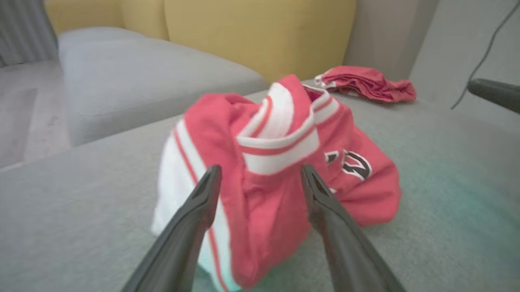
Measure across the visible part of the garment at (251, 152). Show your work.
Physical span ≈ 10.4 cm
Edges: (224, 94), (297, 247)
Span in pixels = sqrt((297 - 224)^2 + (247 - 94)^2) = 170 px
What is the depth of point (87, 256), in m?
0.12
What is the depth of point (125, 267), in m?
0.12
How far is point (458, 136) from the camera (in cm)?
29.0
